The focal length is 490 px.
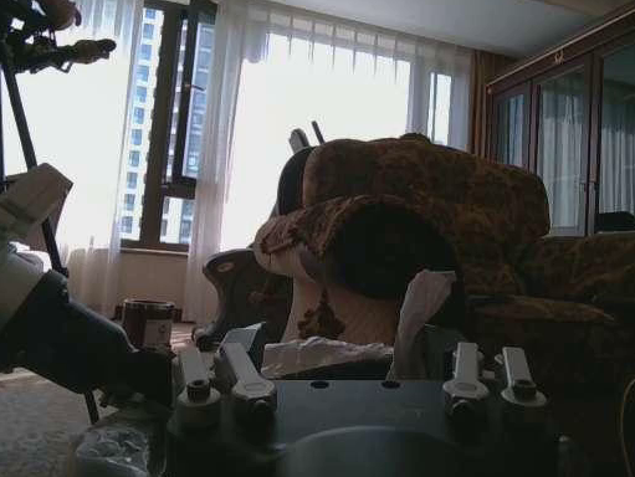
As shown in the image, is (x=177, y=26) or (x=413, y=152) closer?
(x=413, y=152)

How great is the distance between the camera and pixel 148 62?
337.7 centimetres

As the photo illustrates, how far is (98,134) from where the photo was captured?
3.21 m

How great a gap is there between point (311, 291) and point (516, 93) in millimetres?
2913

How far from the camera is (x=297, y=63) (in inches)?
141.83

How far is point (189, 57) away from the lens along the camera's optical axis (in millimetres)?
3405

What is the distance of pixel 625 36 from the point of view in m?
2.64

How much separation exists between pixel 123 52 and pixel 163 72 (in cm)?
28.4

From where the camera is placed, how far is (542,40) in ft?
11.82

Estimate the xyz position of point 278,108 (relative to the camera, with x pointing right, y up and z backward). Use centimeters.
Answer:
(-28.1, 95.7, -355.8)

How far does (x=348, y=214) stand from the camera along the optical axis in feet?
3.18

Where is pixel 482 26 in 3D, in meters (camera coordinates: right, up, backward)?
(1.215, 1.559, -3.510)

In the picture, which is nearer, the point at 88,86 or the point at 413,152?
the point at 413,152

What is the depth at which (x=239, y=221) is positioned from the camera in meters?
3.46

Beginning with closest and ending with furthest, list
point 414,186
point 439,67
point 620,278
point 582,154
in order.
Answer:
point 620,278
point 414,186
point 582,154
point 439,67

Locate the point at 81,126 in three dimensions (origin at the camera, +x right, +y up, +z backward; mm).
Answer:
(-1555, 743, -3180)

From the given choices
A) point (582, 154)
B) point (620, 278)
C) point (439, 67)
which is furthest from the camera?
point (439, 67)

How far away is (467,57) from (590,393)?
11.285ft

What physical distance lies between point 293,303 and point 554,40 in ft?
10.83

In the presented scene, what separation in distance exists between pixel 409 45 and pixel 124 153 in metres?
2.34

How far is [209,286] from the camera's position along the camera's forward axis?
3358 millimetres

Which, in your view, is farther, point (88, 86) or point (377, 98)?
point (377, 98)

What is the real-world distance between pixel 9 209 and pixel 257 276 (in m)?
2.22
